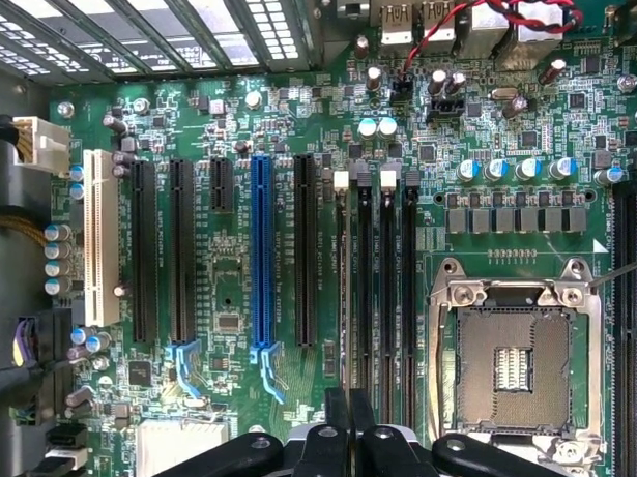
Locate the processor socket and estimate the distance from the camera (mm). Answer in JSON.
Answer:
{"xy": [512, 357], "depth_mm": 187}

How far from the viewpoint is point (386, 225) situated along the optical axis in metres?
0.191

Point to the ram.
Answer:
(346, 304)

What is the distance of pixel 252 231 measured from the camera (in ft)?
0.637

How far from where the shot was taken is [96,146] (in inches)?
8.25

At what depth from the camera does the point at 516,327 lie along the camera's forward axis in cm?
18.7

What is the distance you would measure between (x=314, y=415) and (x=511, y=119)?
16.9 cm

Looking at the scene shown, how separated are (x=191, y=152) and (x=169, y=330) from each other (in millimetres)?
91

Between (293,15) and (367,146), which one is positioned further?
(367,146)

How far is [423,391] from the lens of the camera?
0.627 ft

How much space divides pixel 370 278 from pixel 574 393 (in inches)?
4.20

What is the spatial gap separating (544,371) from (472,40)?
15.1cm

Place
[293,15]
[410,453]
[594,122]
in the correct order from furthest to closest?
[594,122]
[293,15]
[410,453]

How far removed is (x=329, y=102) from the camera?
0.651 feet

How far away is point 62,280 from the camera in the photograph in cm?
20.5

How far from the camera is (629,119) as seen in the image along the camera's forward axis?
7.25 inches

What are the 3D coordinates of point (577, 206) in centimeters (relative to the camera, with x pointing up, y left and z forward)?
(1.5, -11.8, 18.6)

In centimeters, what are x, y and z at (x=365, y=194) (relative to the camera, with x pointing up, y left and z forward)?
(2.0, -2.1, 18.4)

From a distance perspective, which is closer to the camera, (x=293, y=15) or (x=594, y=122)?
(x=293, y=15)
